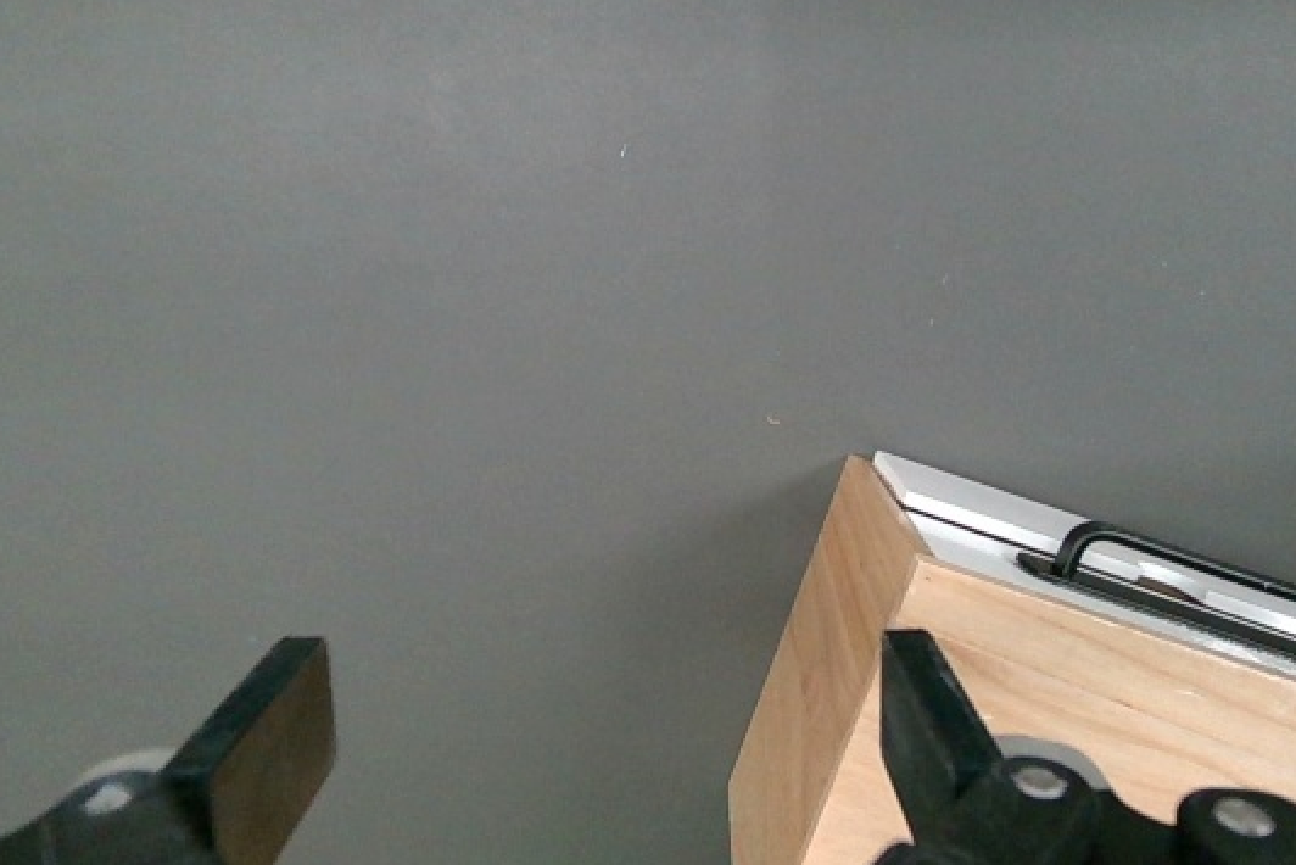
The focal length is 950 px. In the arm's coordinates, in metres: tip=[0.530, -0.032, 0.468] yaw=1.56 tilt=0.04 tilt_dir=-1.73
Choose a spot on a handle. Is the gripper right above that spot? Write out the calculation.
Handle: pixel (1229, 576)
Where the gripper would land: (686, 373)
Offset right in the picture ≈ 0.281 m
Offset up in the picture ≈ -0.091 m
Picture right, in the arm's axes = (cos(yaw), sin(yaw)) = (cos(1.56), sin(1.56)) = (0.011, 1.000)
Picture up, in the arm's axes = (-sin(yaw), cos(yaw)) = (-1.000, 0.011)
Move = offset right * picture right + offset up * picture up = 0.281 * (0.011, 1.000) + (-0.091) * (-1.000, 0.011) = (0.094, 0.280) m
Target = tip + move = (0.530, -0.032) + (0.094, 0.280) = (0.624, 0.248) m
Length of the move = sqrt(0.094^2 + 0.280^2) = 0.295 m
Lined up (within 0.02 m)? 0.295 >= 0.02, so no
